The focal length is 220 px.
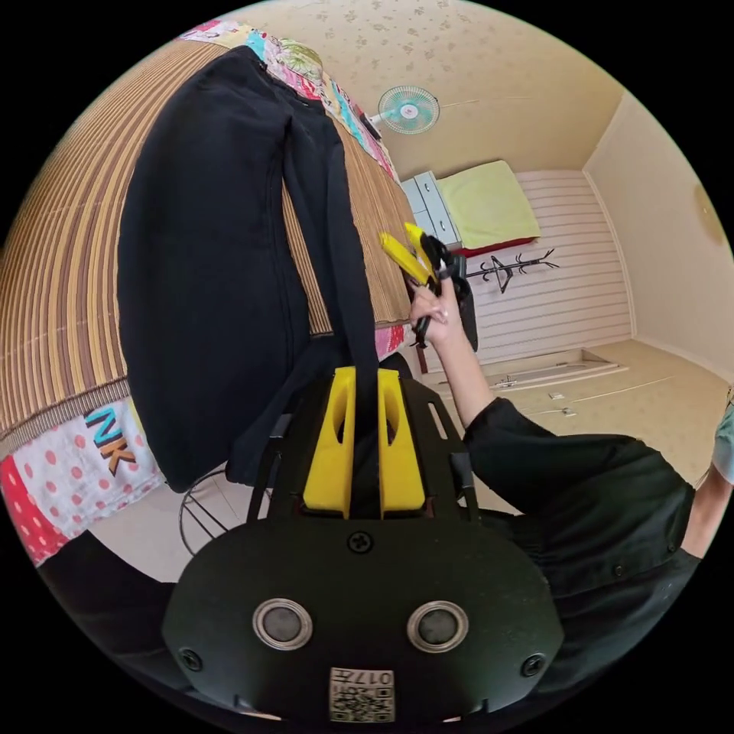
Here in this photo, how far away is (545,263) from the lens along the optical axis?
8.243ft

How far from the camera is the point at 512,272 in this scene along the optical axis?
2837 millimetres

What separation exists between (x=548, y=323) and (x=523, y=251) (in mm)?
1263

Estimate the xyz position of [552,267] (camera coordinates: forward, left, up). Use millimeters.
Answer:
(2495, -2937, 1773)

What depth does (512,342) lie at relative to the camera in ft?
10.74

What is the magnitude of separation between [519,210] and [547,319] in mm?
1837

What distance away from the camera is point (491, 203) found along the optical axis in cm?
229.8

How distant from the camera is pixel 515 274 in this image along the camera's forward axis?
284.9 centimetres

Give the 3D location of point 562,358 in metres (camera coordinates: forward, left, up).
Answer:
(2.847, -3.281, 0.297)

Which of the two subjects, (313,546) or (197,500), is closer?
(313,546)

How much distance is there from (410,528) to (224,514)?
56.50 inches

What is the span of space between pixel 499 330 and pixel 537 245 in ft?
5.38

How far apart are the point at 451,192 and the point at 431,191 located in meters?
0.36

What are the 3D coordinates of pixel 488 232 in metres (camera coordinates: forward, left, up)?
(2.549, -1.767, 2.167)

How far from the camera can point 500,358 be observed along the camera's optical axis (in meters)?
3.47

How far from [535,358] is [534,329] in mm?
489

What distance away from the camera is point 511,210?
2.22m

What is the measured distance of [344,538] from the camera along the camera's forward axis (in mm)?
48

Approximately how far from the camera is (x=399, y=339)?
0.91m
